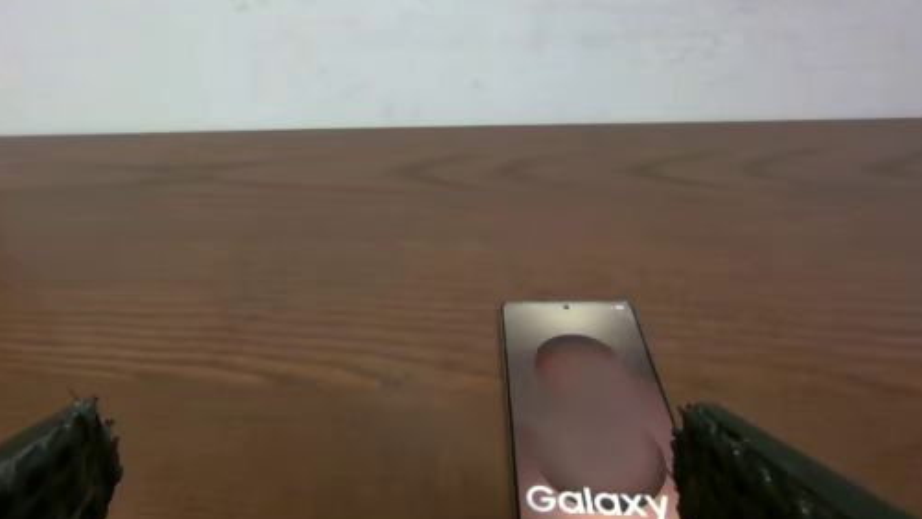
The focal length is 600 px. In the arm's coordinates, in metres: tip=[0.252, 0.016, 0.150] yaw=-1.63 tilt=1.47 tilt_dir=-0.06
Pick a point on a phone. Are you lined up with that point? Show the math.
Phone: pixel (593, 422)
Spot straight below the gripper: below the image
Error right in the image ≈ 0.096 m
Error up in the image ≈ 0.128 m
Image right, in the arm's axes = (cos(yaw), sin(yaw)) = (cos(-1.63), sin(-1.63)) = (-0.059, -0.998)
Image up, in the arm's axes = (-sin(yaw), cos(yaw)) = (0.998, -0.059)
Move = error right × image right + error up × image up = 0.096 × (-0.059, -0.998) + 0.128 × (0.998, -0.059) = (0.122, -0.103) m
Goal = tip + move = (0.252, 0.016) + (0.122, -0.103) = (0.374, -0.087) m
Distance to move = √(0.122² + (-0.103)²) = 0.160 m
Lined up (within 0.02 m)? 0.160 ≥ 0.02, so no
